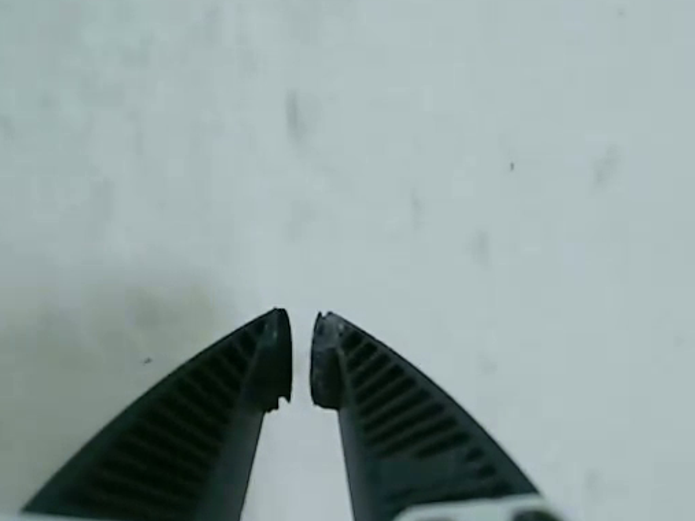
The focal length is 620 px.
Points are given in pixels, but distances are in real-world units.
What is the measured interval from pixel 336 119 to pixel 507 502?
0.112 meters

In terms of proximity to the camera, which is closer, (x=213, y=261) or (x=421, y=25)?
(x=213, y=261)

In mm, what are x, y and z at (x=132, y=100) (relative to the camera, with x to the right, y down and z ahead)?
(-51, -38, 146)

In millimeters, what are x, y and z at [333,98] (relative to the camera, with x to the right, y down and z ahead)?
(-4, -43, 166)

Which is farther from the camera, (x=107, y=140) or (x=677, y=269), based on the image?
(x=677, y=269)

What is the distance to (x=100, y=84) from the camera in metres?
0.144

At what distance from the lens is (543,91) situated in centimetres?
19.3

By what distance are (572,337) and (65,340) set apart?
0.448 ft

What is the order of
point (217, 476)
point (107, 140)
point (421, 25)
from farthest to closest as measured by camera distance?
point (421, 25) > point (107, 140) > point (217, 476)

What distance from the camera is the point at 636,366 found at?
192 millimetres

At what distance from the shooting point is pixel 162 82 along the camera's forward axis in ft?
0.489

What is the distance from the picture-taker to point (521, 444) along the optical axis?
6.84 inches

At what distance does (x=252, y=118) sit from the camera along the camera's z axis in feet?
0.514

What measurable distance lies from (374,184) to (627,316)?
0.292ft

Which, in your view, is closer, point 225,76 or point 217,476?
point 217,476

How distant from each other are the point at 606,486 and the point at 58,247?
160 mm

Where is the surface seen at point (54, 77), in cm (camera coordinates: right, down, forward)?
(-6.7, -4.2, 14.0)

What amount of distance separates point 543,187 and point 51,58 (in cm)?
13.7

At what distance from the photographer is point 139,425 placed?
9.4 centimetres

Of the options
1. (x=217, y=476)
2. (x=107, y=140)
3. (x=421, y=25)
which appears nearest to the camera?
(x=217, y=476)

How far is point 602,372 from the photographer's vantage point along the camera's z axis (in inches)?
7.37

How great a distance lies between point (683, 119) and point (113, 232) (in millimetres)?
185

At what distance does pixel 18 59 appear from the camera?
0.137 metres
